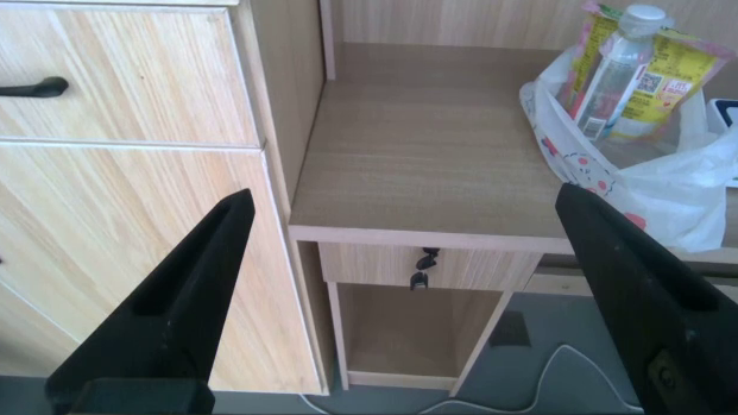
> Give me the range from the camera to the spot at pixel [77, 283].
55.1 cm
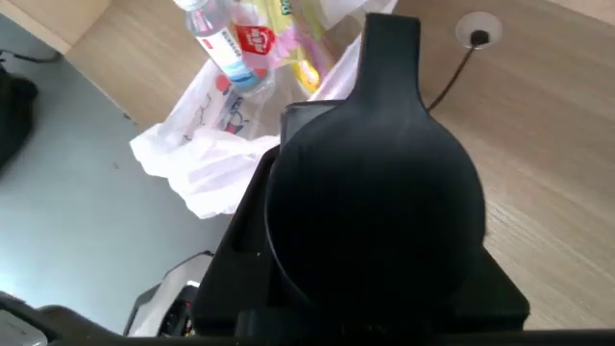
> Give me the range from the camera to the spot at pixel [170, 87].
49.3 cm
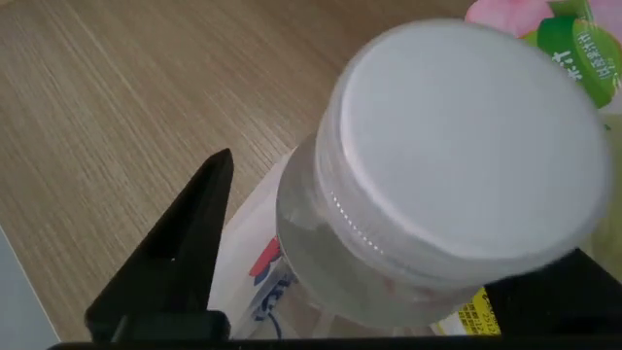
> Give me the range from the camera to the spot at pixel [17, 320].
19.4 cm
